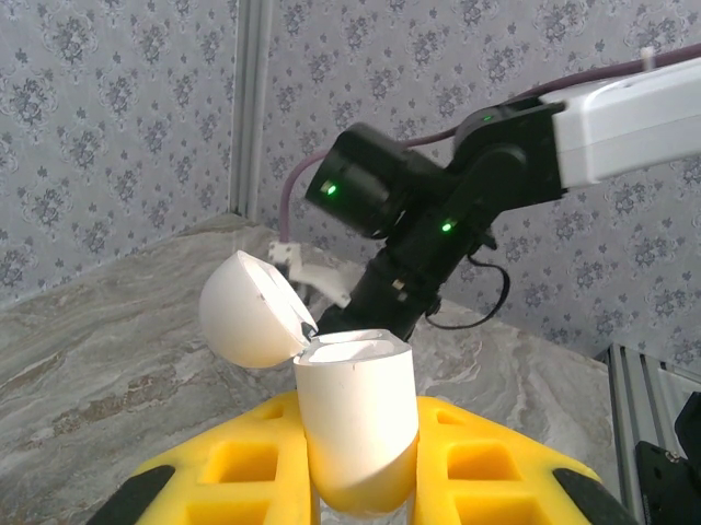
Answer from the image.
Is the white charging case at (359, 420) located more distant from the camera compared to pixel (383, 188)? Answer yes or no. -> no
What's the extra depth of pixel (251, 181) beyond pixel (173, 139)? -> 17.6 centimeters
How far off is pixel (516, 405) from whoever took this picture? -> 52.9 centimeters
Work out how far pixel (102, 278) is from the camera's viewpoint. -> 59.6 centimeters
